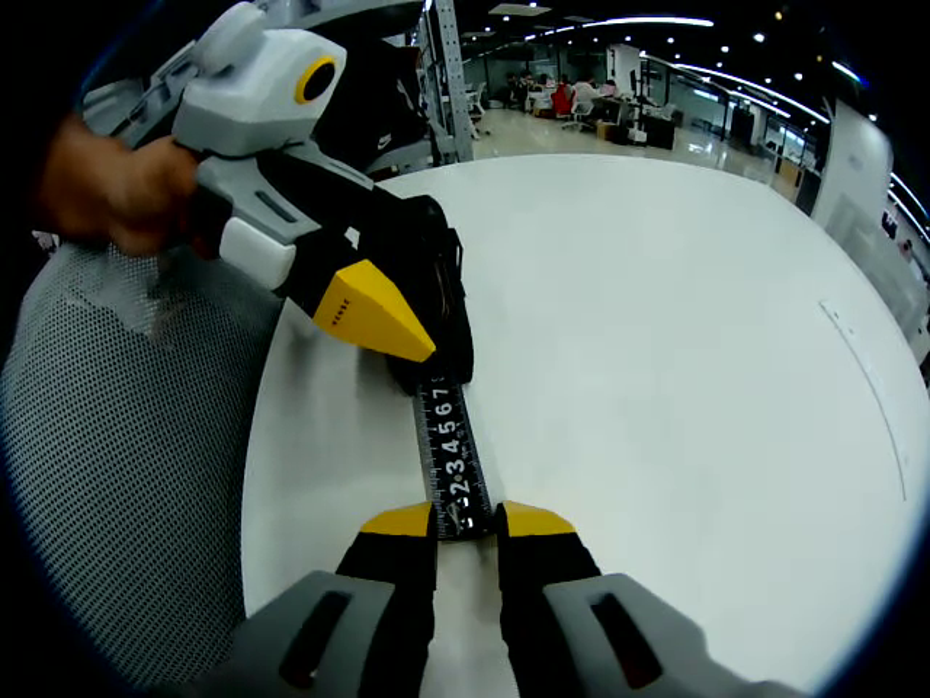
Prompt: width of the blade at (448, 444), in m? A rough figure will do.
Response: It's about 0.02 metres across.

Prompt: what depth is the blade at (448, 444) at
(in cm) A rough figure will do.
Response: Close to 13 centimetres.

